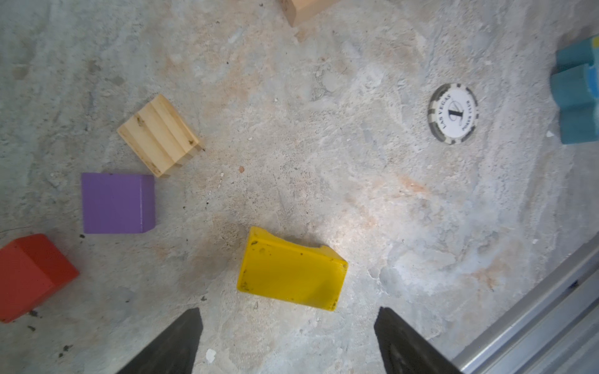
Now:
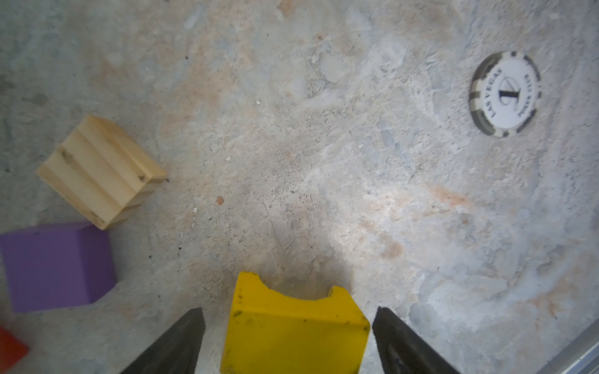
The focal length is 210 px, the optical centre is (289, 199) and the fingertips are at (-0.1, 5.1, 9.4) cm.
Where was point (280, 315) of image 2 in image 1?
[284, 248]
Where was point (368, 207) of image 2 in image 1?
[352, 186]
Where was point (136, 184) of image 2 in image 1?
[186, 146]
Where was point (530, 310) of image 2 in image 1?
[473, 282]
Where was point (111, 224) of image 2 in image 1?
[163, 174]
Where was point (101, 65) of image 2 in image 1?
[165, 61]
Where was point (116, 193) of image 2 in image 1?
[171, 152]
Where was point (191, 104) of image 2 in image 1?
[227, 96]
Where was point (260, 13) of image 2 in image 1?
[282, 38]
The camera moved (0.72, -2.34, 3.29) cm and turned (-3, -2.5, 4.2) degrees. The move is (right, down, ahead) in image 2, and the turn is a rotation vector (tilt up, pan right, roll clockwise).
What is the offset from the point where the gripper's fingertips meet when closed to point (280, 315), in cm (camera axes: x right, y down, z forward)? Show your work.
In image 1: (284, 248)
Lens distortion: small
Without the rotation = (284, 248) rotated by (3, 2.5, -4.2) degrees = (296, 236)
Disparity in y = 236 - 315 = -79 px
Pixels from centre = 236 - 199 = 37 px
Depth = (focal length × move down - pixels from centre × move ahead) / disparity = (210 × (-2.34) - 37 × 3.29) / (-79) = (-491.4 - 121.73) / (-79) = -613.13 / (-79) = 7.8 cm
Right of the camera ≈ -0.3 cm
Down from the camera ≈ 4.0 cm
Offset = (right, down, depth) - fingertips = (-0.3, 4.0, 7.8) - (-0.1, 5.1, 9.4) = (-0.2, -1.1, -1.6) cm
Between the fingers? maybe
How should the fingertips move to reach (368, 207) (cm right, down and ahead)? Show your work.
In image 1: (352, 186)
Lens distortion: small
Without the rotation = (352, 186) rotated by (3, 2.5, -4.2) degrees = (361, 170)
Disparity in y = 170 - 207 = -37 px
Pixels from centre = 170 - 199 = -29 px
Depth = (focal length × move down - pixels from centre × move ahead) / disparity = (210 × (-2.34) - (-29) × 3.29) / (-37) = (-491.4 - (-95.41)) / (-37) = -395.99 / (-37) = 10.7 cm
Right of the camera = (x - centre x) × depth / focal length = (368 - 289) × 10.7 / 210 = 4.0 cm
Down from the camera = (y - centre y) × depth / focal length = (207 - 199) × 10.7 / 210 = 0.4 cm
Offset = (right, down, depth) - fingertips = (4.0, 0.4, 10.7) - (-0.1, 5.1, 9.4) = (4.1, -4.7, 1.3) cm
Between the fingers? no
